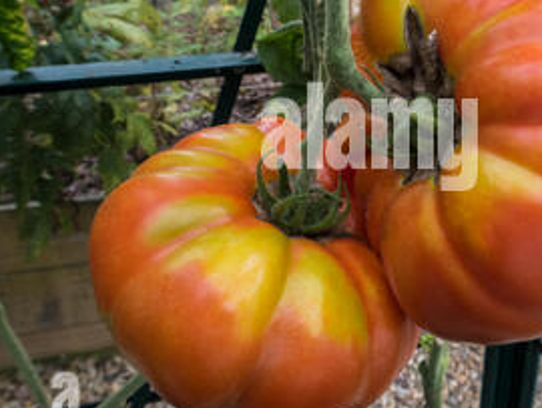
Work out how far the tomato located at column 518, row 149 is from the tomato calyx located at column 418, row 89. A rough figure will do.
Roughly 4 cm
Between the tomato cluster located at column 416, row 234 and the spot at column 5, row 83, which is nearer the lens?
The tomato cluster located at column 416, row 234
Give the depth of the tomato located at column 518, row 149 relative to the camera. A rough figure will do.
Roughly 20 cm
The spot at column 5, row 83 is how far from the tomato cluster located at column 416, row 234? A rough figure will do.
Roughly 26 cm
